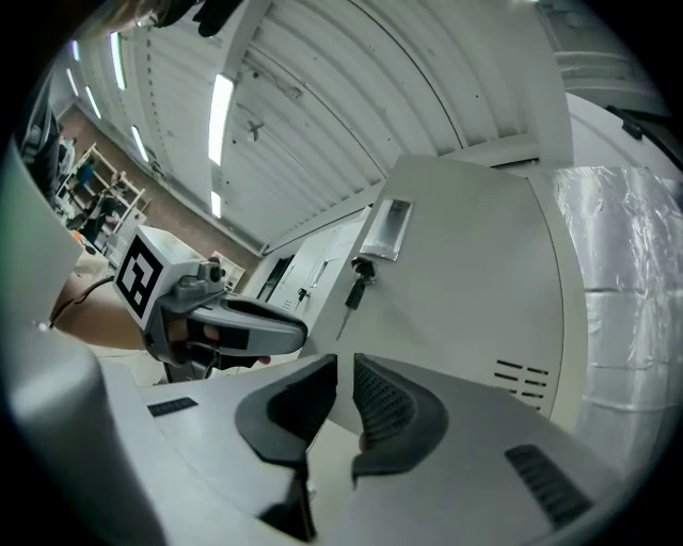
For this image, determine the depth of the spot at pixel <322, 171>. Answer: 1.68 metres
For this image, determine the depth of the spot at pixel <225, 167>. Answer: 2.10 metres
For this image, determine the depth of the spot at pixel <348, 162>. Answer: 1.46 metres
For this image, determine the depth of the spot at pixel <287, 226>. Answer: 3.22 metres
For this image, determine the depth of the spot at pixel <272, 349>. Answer: 0.14 metres
